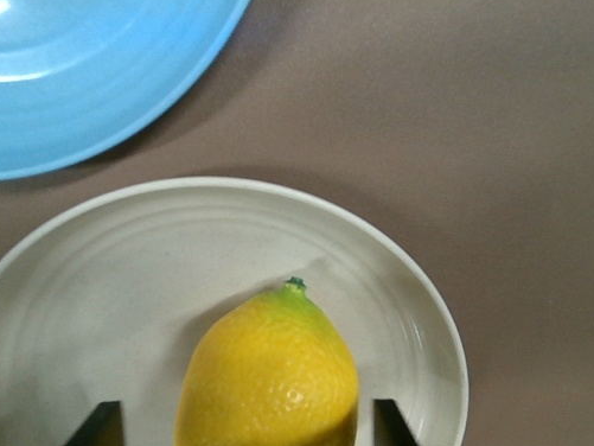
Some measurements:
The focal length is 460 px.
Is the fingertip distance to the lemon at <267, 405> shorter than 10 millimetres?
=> no
